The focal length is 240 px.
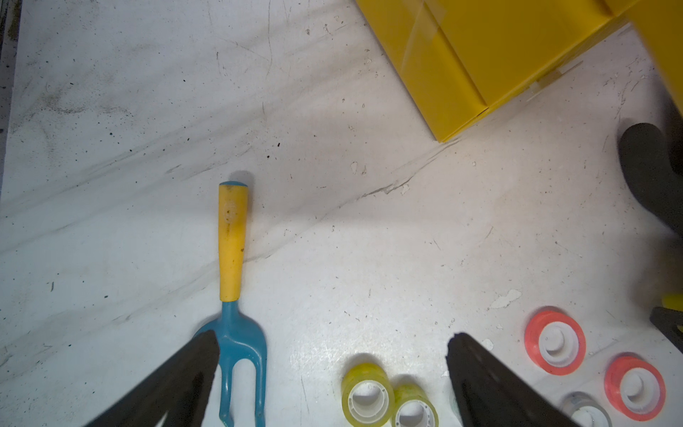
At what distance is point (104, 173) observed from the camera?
0.238 m

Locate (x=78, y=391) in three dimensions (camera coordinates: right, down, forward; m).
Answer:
(-0.240, 0.159, 0.223)

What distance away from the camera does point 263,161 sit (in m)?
0.243

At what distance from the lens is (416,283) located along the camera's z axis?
238 millimetres

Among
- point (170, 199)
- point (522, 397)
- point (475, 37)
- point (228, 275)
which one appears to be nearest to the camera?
point (522, 397)

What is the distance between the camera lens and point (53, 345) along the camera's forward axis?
0.740ft

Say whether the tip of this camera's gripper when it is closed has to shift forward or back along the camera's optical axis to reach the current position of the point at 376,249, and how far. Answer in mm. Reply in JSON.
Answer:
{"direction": "forward", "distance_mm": 144}

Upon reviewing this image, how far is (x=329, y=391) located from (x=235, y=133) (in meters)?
0.254

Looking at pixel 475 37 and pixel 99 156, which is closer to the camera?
pixel 475 37

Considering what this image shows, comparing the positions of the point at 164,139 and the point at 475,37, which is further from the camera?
the point at 164,139

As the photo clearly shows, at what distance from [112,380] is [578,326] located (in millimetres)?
447

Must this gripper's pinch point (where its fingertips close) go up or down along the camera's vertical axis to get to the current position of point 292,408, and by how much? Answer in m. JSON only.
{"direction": "down", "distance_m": 0.125}

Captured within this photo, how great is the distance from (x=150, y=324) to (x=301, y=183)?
19.1 cm

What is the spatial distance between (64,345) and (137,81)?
9.82 inches

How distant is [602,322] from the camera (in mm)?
241

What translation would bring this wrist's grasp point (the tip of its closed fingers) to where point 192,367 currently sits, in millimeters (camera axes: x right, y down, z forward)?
(-46, -3, -18)

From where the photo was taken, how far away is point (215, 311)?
0.231 metres

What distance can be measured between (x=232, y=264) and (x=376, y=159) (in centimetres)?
16.7

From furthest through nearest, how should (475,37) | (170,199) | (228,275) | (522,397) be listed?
(170,199), (228,275), (475,37), (522,397)

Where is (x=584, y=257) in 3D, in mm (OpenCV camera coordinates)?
(254, 45, 245)

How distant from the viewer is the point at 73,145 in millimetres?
239

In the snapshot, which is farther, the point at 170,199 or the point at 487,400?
the point at 170,199

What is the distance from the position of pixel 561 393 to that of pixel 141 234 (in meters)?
0.436

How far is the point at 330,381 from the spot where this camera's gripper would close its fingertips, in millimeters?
170

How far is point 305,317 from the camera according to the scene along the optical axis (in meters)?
0.233

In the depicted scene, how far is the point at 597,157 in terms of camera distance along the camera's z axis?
0.252m

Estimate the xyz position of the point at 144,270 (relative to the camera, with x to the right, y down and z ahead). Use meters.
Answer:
(-0.185, 0.054, 0.232)
